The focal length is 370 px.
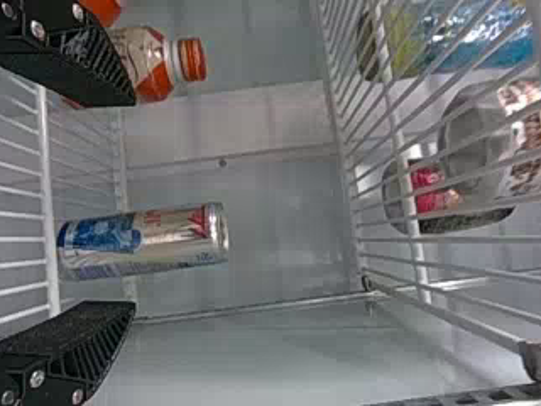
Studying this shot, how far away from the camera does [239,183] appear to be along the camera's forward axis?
0.47 meters

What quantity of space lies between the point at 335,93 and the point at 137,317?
0.36 metres

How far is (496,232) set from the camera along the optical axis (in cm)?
47.4

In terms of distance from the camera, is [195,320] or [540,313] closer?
[540,313]

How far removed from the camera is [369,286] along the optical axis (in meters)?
0.42

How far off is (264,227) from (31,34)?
0.37m

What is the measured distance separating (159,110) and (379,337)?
14.54 inches

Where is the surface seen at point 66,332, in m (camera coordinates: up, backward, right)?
(-0.047, -0.133, -0.075)

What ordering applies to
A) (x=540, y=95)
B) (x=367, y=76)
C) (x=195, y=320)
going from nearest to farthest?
(x=540, y=95) < (x=367, y=76) < (x=195, y=320)

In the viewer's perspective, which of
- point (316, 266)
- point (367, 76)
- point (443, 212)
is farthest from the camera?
point (316, 266)

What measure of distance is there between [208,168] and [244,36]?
0.19 m

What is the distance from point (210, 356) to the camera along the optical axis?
271 millimetres

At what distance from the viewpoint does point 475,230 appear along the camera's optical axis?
47.4cm

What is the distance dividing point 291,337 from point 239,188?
0.733 ft

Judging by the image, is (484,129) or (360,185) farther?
(360,185)

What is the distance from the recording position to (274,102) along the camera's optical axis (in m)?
0.47

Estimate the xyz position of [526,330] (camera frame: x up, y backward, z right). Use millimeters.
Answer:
(-81, -233, 162)

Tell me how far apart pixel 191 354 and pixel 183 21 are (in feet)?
1.40

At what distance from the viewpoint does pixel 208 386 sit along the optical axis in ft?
0.69

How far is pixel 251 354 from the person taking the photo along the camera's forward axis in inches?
10.30

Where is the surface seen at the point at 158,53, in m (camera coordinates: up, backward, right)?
(0.127, -0.309, -0.095)

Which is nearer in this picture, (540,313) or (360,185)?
(540,313)

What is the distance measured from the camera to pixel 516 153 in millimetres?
170
